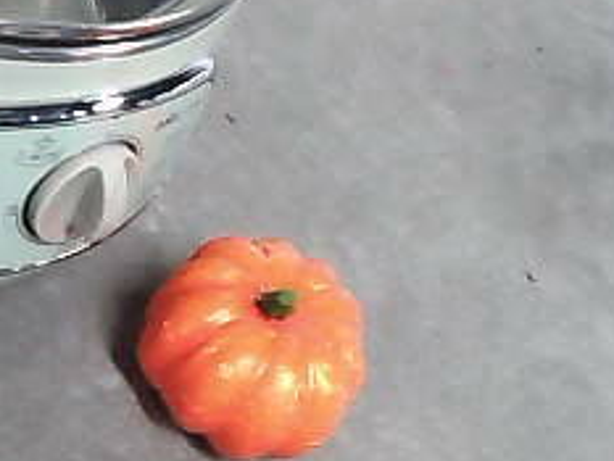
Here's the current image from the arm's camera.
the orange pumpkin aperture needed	8.1 cm.
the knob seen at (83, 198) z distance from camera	36.1 cm.
